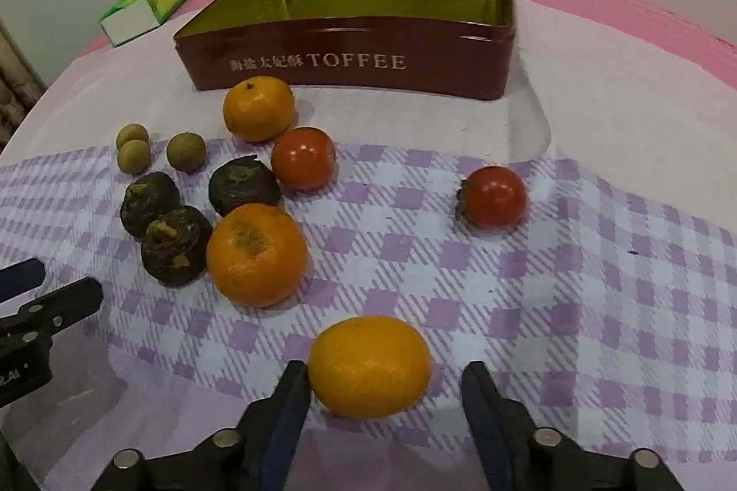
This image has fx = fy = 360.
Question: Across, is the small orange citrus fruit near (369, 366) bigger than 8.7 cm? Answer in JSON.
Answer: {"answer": false}

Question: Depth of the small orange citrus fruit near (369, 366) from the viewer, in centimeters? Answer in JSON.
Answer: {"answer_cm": 10}

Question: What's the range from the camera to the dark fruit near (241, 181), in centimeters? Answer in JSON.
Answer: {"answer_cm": 15}

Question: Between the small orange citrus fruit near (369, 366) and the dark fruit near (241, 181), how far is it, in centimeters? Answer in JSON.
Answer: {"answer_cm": 10}

